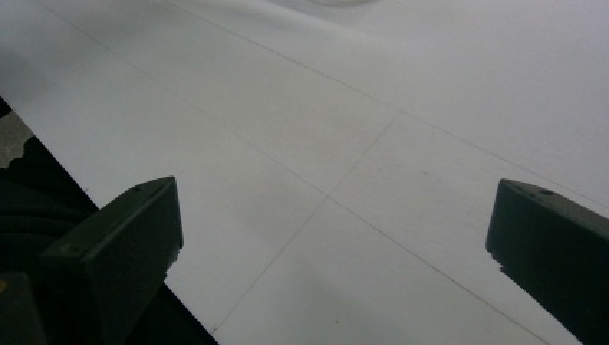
Is pixel x=203, y=55 more distant from the camera than 20 cm? Answer yes or no. -> yes
What's the depth to pixel x=287, y=105? -> 26.1 cm
What's the front-to-back distance from pixel x=503, y=150 to pixel x=259, y=76, relative to the camera? -> 7.0 cm
please estimate depth for pixel x=374, y=227 -> 19.7 cm
Pixel x=368, y=278 and pixel x=523, y=36: how much farther off is the second one? -> 8.6 cm
How far is pixel x=368, y=278 away from pixel x=523, y=36? -> 25.0 cm
Measure how far pixel x=503, y=150 and pixel x=287, y=105 are from each other. -> 16.3 cm
